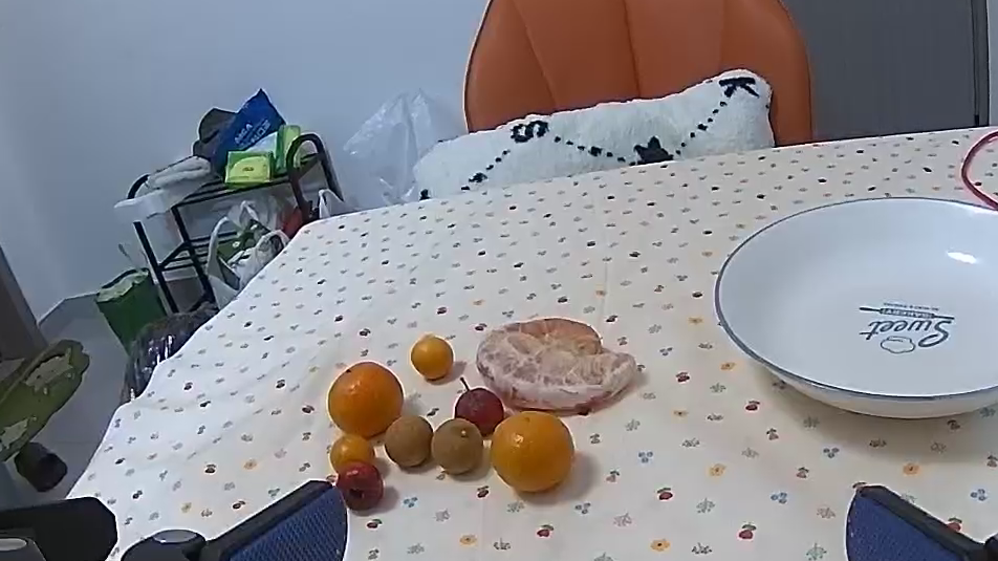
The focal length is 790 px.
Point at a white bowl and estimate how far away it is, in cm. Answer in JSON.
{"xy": [898, 307], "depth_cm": 42.5}
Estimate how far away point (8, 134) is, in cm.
221.5
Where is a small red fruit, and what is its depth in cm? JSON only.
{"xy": [363, 488], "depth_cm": 36.2}
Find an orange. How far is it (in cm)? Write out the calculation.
Location: (532, 450)
Endpoints: (491, 452), (573, 452)
Apparent size = 573 - 491 = 82 px
Actual size ≈ 3.8 cm
Distance from the camera = focal length * actual size / apparent size = 790 * 3.8 / 82 = 36.6 cm
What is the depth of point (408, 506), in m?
0.37
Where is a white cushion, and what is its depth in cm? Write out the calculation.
Location: (718, 113)
Endpoints: (420, 159), (767, 106)
Apparent size = sqrt((767 - 420)^2 + (159 - 106)^2) = 351 px
Actual size ≈ 46.3 cm
Distance from the camera = focal length * actual size / apparent size = 790 * 46.3 / 351 = 104.2 cm
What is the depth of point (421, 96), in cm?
190.4
